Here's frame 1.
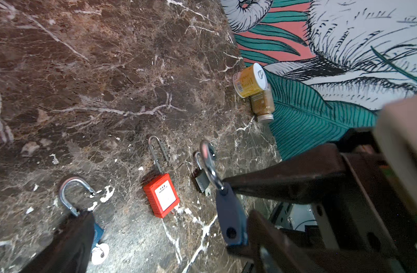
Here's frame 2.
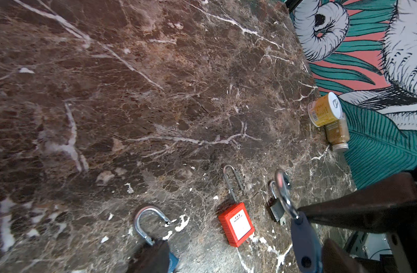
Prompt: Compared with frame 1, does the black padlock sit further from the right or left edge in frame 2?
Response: left

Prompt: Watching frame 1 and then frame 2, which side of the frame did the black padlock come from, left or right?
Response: left

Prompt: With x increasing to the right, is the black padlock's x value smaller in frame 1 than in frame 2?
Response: yes

